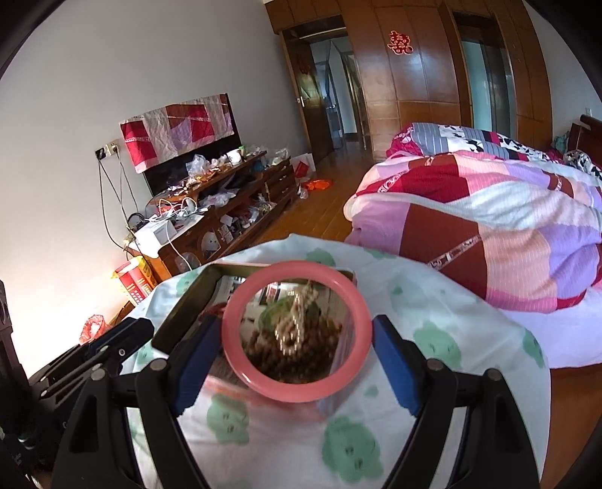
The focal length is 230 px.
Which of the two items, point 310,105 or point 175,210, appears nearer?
point 175,210

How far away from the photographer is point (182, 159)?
133.0 cm

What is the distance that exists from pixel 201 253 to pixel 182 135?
82.3 cm

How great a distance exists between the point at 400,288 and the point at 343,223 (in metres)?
1.419

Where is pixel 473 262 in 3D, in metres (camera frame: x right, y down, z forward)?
(0.324, 0.010, 0.323)

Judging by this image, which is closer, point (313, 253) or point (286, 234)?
point (313, 253)

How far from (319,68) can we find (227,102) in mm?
2632

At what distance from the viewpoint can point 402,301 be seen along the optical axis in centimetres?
23.1

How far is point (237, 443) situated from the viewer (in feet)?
0.497

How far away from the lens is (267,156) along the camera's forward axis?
67.84 inches

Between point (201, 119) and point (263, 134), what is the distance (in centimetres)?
89.4

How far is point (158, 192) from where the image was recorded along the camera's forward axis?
1.262 meters

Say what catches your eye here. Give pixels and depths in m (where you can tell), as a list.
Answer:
- pink bangle (285, 391)
- patchwork quilt (489, 210): 0.399 m
- tin (203, 274): 0.295 m

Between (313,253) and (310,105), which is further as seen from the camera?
(310,105)

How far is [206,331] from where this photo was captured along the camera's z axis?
3.76 inches

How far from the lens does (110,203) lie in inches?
41.68

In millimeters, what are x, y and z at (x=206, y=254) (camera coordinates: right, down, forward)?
(-520, -15, 1317)

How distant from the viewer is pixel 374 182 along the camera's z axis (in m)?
0.773
